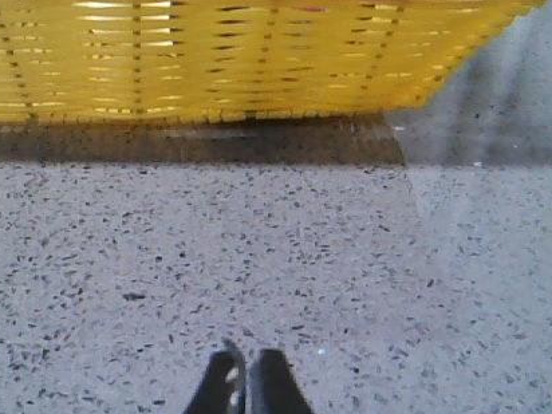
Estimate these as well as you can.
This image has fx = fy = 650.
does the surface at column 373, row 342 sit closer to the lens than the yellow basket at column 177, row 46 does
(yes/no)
Yes
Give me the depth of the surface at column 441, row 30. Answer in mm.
215 millimetres
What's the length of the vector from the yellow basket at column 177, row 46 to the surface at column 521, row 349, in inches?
5.5 inches
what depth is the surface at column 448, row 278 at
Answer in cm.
20.8 centimetres
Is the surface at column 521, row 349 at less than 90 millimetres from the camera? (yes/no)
No
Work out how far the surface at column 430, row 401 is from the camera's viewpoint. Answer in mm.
169 millimetres
